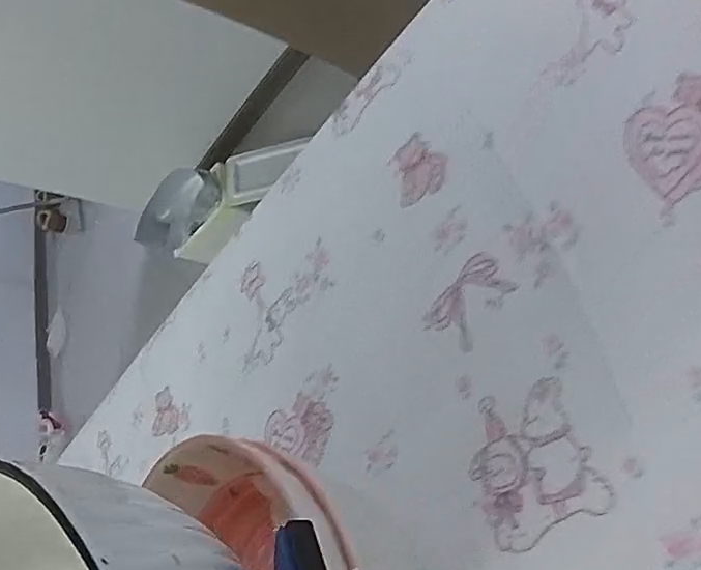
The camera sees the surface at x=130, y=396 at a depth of 15.3 in.
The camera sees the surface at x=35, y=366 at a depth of 104.3 in.
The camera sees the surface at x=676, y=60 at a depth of 6.7 in.
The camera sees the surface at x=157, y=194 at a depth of 60.0 in.
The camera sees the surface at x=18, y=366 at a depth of 101.9 in.
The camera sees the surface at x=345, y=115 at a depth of 11.2 in.
